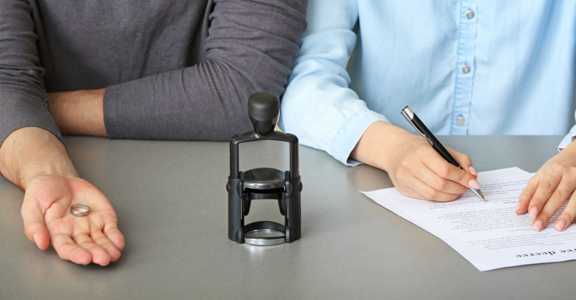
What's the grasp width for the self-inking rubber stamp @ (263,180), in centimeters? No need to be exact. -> 7 centimeters.
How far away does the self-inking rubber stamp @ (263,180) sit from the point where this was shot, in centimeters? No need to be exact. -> 79 centimeters.
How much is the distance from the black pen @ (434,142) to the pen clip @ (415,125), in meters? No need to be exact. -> 0.04 meters.
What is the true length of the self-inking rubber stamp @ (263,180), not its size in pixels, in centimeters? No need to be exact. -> 14 centimeters.
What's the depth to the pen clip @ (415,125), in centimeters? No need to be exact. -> 90 centimeters.
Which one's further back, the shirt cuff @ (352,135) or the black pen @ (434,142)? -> The shirt cuff.
